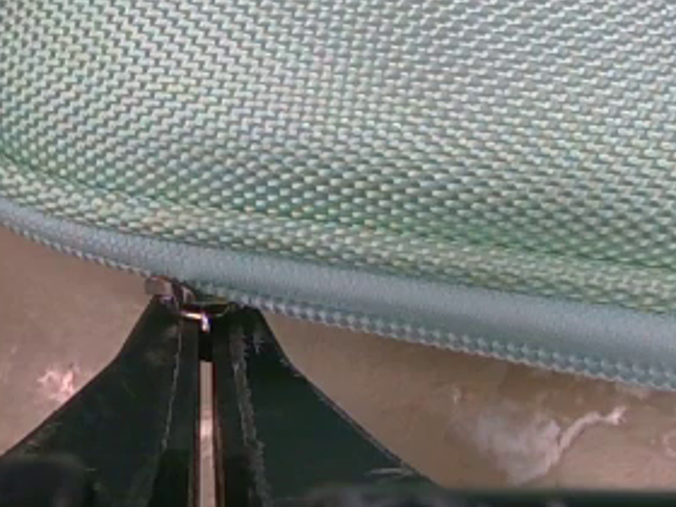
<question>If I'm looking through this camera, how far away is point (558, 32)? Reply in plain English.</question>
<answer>The range from the camera to point (558, 32) is 11 cm.</answer>
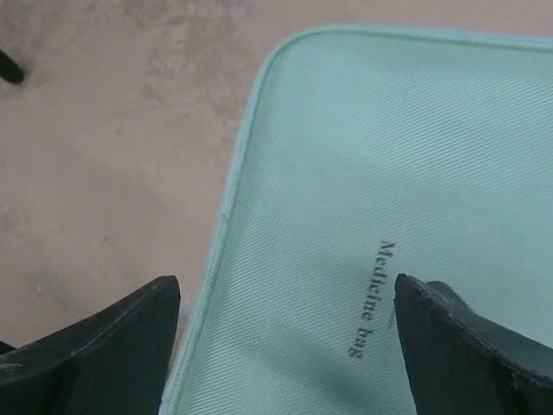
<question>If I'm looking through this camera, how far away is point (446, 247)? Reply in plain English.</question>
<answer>The range from the camera to point (446, 247) is 19 cm.</answer>
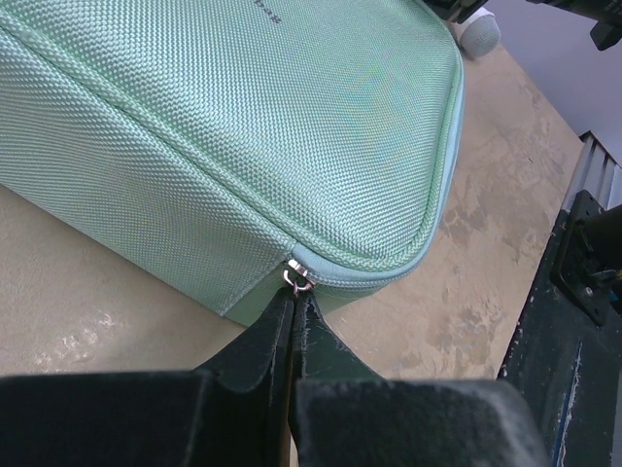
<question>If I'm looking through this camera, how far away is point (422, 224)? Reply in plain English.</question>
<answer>The range from the camera to point (422, 224) is 16 cm.</answer>
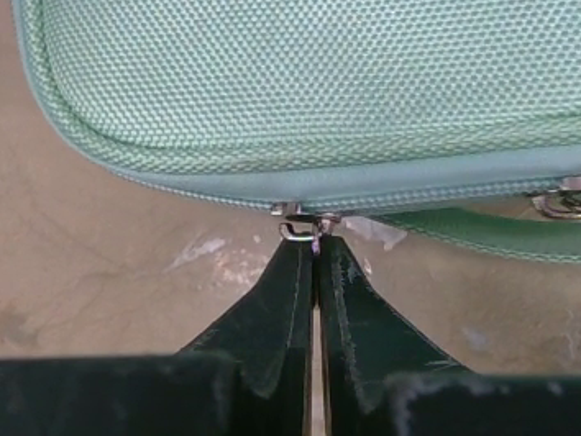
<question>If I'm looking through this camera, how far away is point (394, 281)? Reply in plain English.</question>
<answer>The range from the camera to point (394, 281) is 21 cm.</answer>
